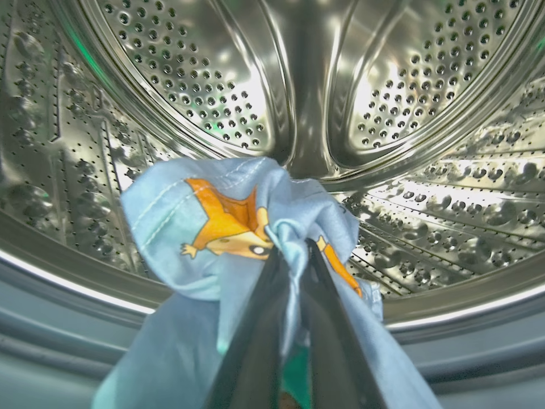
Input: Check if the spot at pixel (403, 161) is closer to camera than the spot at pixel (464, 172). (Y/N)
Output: N
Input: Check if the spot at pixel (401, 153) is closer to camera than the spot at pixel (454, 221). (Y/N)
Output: N
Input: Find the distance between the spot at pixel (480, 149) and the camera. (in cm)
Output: About 27.6 cm.
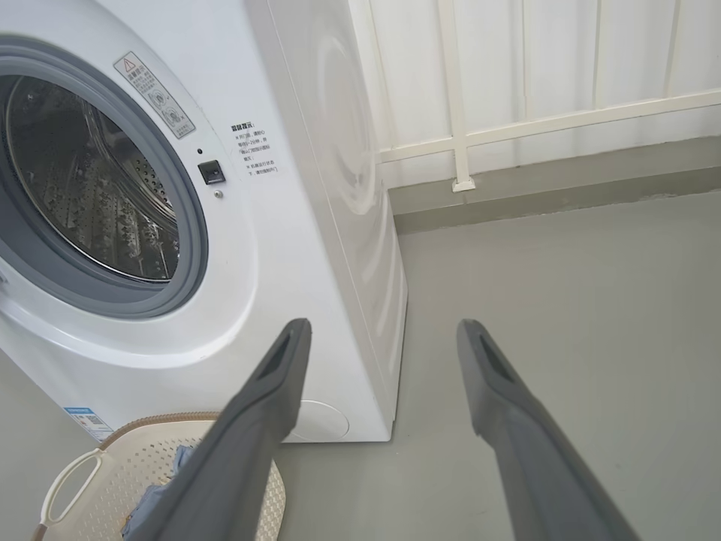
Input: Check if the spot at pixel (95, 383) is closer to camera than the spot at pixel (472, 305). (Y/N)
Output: Y
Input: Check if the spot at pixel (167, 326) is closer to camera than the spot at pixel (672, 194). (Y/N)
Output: Y
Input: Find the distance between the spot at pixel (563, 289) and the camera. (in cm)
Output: About 78.8 cm.
